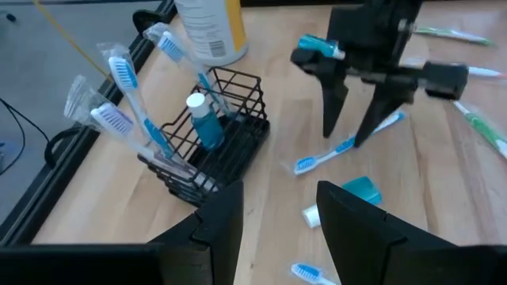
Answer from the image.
Which way, left or right, should a helper shove the small teal bottle at pixel [207, 126], as seen by the camera, so the gap between it and the gripper grows?
[A] right
[B] left
B
Holding the gripper still, which way must the small teal bottle at pixel [207, 126] be shifted, right or left as the camera sees it, to end up at the gripper?
[A] left
[B] right
B
